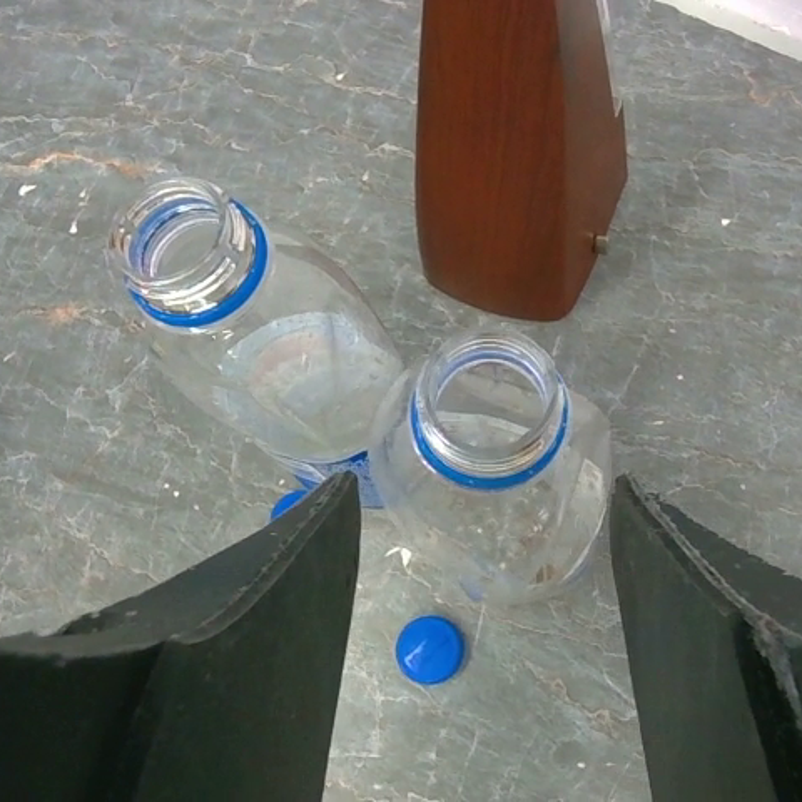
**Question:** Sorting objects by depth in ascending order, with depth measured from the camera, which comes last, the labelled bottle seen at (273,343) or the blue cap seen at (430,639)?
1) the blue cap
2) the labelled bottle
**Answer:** 1) the blue cap

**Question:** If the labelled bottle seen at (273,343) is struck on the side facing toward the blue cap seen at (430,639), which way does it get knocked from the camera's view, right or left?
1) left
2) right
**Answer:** 1) left

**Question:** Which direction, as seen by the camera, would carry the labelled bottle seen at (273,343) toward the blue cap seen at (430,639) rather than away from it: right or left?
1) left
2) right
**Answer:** 2) right

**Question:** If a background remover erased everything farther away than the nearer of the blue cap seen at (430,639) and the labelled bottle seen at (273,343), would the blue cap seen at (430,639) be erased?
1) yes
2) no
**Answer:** 1) yes

